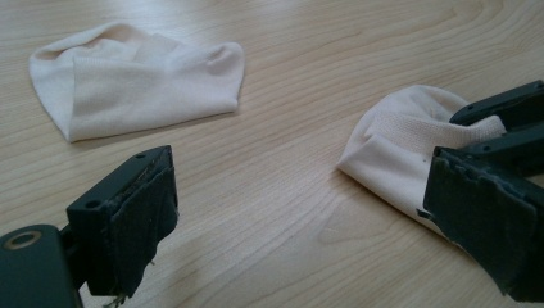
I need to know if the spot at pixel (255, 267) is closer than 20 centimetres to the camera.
yes
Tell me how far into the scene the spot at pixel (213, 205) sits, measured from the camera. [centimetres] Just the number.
13
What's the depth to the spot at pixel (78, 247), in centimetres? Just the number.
6
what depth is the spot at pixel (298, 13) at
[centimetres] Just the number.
25
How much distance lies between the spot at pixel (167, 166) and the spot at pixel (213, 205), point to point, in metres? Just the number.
0.05
